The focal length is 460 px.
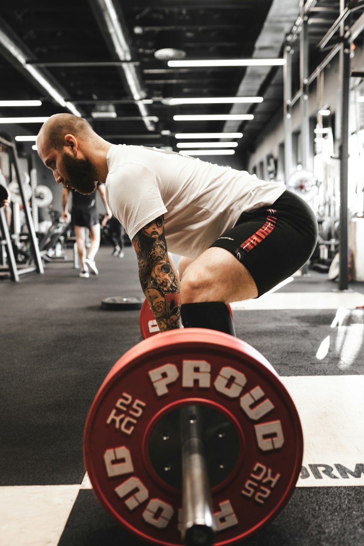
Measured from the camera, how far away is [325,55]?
823 centimetres

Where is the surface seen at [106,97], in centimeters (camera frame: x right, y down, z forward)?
(-185, -427, 1116)

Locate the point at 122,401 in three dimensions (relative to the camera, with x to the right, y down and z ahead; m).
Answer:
(-0.10, 0.21, 0.76)

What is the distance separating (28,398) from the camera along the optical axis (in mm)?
1599

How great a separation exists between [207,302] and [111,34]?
6.64m

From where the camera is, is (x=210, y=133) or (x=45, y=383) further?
(x=210, y=133)

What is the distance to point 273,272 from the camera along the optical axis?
1.18 metres

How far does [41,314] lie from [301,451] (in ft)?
9.19

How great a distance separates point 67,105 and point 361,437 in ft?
33.5

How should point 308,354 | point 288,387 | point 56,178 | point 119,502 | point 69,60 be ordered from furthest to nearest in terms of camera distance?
point 69,60 > point 308,354 > point 288,387 > point 56,178 > point 119,502

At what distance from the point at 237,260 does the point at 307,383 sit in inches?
31.2

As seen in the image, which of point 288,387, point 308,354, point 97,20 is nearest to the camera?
point 288,387

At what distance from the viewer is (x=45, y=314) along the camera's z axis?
327 centimetres

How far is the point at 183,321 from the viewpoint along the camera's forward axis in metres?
1.15

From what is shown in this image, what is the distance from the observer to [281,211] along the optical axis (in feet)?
4.05

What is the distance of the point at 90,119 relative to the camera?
12.2m

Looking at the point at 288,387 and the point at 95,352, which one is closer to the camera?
the point at 288,387

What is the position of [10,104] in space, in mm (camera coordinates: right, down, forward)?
(-3229, -3168, 8617)

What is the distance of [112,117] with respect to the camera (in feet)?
33.6

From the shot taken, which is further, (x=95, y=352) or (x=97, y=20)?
(x=97, y=20)

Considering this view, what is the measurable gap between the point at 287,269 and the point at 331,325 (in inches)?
65.8

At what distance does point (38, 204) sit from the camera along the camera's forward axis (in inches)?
524

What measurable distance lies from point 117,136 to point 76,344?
1028cm
